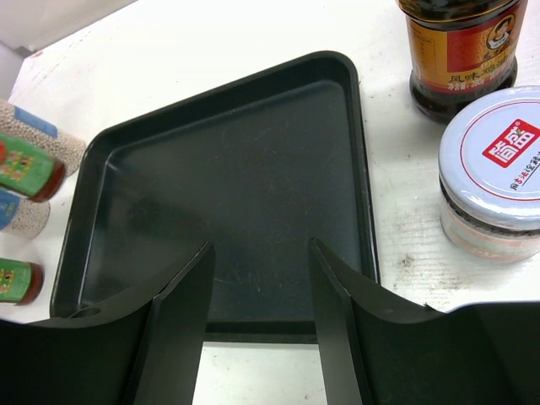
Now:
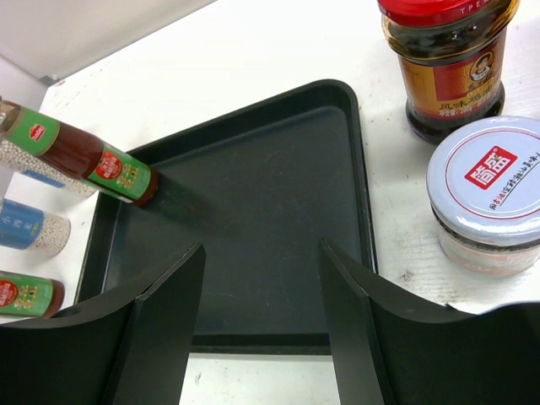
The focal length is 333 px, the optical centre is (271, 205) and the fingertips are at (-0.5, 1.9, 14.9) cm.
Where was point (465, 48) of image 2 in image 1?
[485, 9]
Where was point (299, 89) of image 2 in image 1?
[296, 61]
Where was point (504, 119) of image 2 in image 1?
[528, 89]
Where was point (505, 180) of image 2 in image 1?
[528, 157]
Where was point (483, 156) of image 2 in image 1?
[504, 130]
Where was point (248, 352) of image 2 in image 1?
[238, 339]
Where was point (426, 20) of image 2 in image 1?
out of view
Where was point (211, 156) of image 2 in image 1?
[199, 133]
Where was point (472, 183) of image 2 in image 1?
[491, 160]
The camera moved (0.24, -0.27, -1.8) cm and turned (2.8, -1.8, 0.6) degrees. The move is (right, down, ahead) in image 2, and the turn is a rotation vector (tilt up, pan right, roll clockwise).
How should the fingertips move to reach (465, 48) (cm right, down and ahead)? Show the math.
Match in image 1: (485, 9)
Lens distortion: small
Without the rotation = (485, 9) rotated by (-2.8, 1.8, -0.6) degrees = (492, 24)
Shift in x = 492 - 465 = 27 px
Pixels from centre = 492 - 271 = 221 px
Depth = (focal length * move right - pixels from centre * move ahead) / shift = (333 * 0.24 - 221 * (-1.8)) / 27 = (79.92 - (-397.8)) / 27 = 477.72 / 27 = 17.7 cm
Right of the camera: about 10.5 cm
Down from the camera: about -8.5 cm
Offset = (right, down, depth) - fingertips = (10.5, -8.5, 17.7) - (-0.5, 1.9, 14.9) = (11.0, -10.4, 2.8) cm
Is that point where the fingertips would close? no
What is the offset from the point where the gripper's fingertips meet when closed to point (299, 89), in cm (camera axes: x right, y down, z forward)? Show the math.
Match in image 1: (296, 61)
Lens distortion: small
Without the rotation = (296, 61) rotated by (-2.8, 1.8, -0.6) degrees = (305, 79)
Shift in y = 79 - 89 = -10 px
Pixels from centre = 79 - 205 = -126 px
Depth = (focal length * move down - pixels from centre * move ahead) / shift = (333 * (-0.27) - (-126) * (-1.8)) / (-10) = (-89.91 - 226.8) / (-10) = -316.71 / (-10) = 31.7 cm
Right of the camera = (x - centre x) * depth / focal length = (299 - 271) * 31.7 / 333 = 2.7 cm
Down from the camera = (y - centre y) * depth / focal length = (89 - 205) * 31.7 / 333 = -11.0 cm
Offset = (right, down, depth) - fingertips = (2.7, -11.0, 31.7) - (-0.5, 1.9, 14.9) = (3.2, -12.9, 16.8) cm
Is that point where the fingertips would close? no
